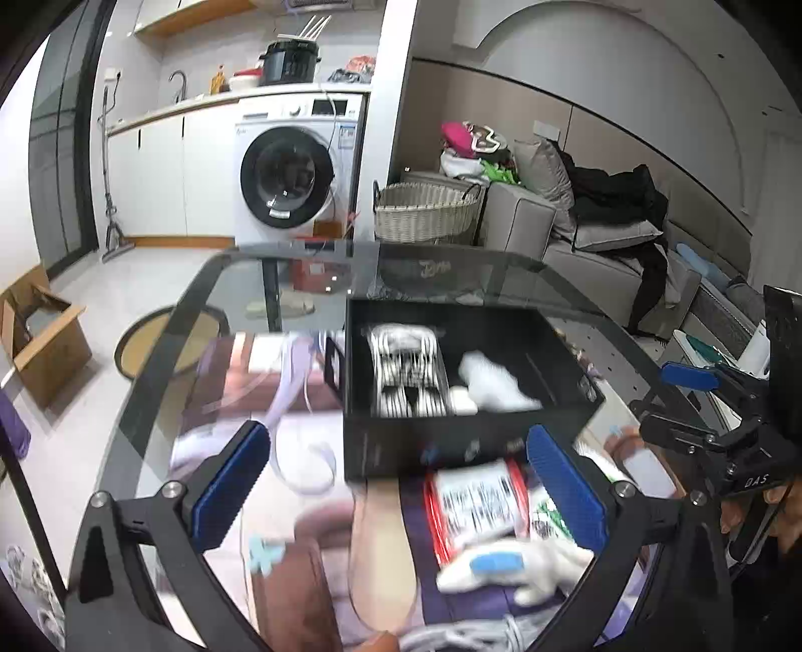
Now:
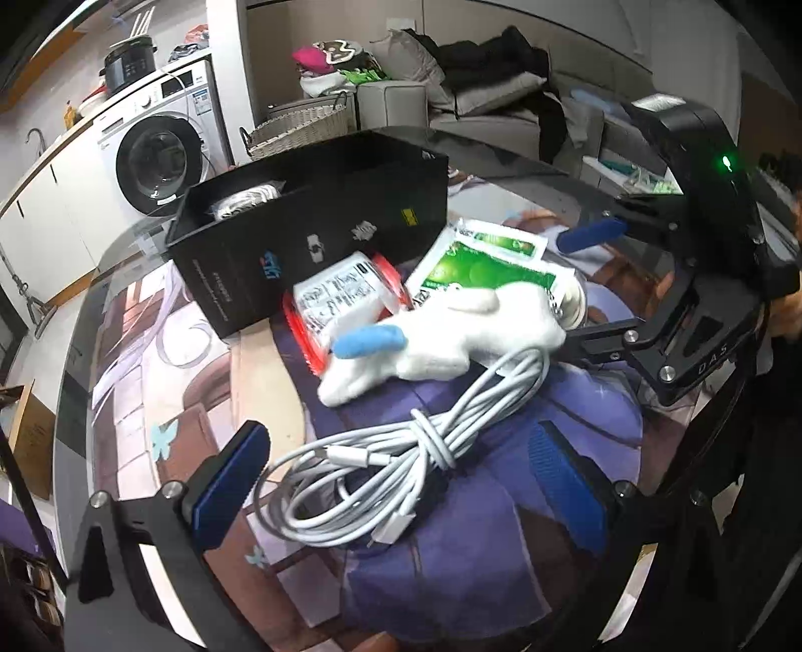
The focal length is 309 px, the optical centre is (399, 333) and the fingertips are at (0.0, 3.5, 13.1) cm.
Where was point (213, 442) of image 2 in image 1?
[325, 586]
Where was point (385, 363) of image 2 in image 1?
[501, 578]
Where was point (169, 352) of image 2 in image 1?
[283, 467]
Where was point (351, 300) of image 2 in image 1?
[492, 519]
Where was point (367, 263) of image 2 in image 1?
[509, 479]
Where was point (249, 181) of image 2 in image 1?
[410, 315]
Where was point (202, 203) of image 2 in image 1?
[359, 317]
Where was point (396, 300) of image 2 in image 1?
[522, 526]
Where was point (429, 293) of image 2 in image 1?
[544, 520]
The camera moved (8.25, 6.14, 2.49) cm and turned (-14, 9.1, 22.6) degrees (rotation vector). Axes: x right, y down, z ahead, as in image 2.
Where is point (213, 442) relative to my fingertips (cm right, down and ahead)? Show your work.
In image 1: (325, 586)
Lens distortion: too large to triangulate
Depth ≈ 13.1 cm
Right of the camera ≈ -9.6 cm
Down from the camera ≈ 5.6 cm
From the fingertips = (right, down, depth) - fingertips = (-9.6, 5.6, 13.1) - (0.0, 3.5, 13.1) = (-9.6, 2.1, 0.0) cm
Between the fingers? no
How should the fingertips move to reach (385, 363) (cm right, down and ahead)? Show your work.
In image 1: (501, 578)
Lens distortion: too large to triangulate
Depth ≈ 13.8 cm
Right of the camera = (x - centre x) · depth / focal length = (385 - 399) · 13.8 / 309 = -0.6 cm
Down from the camera = (y - centre y) · depth / focal length = (363 - 333) · 13.8 / 309 = 1.3 cm
From the fingertips = (right, down, depth) - fingertips = (-0.6, 1.3, 13.8) - (0.0, 3.5, 13.1) = (-0.6, -2.2, 0.7) cm
Between the fingers? no
